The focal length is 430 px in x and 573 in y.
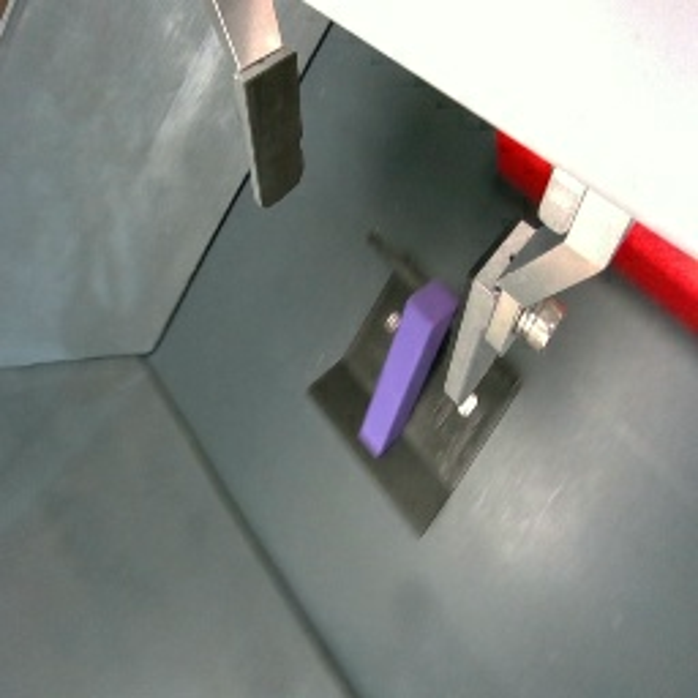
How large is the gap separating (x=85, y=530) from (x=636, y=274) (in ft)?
1.478

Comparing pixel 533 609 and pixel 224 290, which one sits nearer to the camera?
pixel 533 609

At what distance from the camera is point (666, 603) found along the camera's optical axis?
0.880 feet

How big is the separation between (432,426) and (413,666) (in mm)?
140

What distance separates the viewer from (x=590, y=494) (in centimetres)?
28.9

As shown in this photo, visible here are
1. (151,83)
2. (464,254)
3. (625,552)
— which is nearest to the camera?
(625,552)

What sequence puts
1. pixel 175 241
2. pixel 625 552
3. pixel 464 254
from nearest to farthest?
1. pixel 625 552
2. pixel 464 254
3. pixel 175 241

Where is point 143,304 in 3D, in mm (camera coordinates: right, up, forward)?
(-203, 35, 434)

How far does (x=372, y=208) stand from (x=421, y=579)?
9.12 inches

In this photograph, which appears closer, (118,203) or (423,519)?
(423,519)

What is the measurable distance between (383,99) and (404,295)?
0.447 ft

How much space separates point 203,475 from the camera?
40.5cm

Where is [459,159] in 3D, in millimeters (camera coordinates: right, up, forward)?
(95, 115, 342)

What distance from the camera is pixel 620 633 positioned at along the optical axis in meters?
0.277

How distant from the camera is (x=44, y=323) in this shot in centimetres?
42.3

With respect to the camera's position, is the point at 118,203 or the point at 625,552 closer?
the point at 625,552

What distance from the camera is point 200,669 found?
1.076 feet

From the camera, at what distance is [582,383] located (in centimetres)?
29.6

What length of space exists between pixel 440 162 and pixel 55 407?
400 mm

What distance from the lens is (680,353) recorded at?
10.84 inches

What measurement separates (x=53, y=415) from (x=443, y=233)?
1.268ft

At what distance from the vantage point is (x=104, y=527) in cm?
36.8

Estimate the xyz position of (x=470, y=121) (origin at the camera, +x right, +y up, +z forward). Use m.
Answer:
(0.104, 0.138, 0.341)
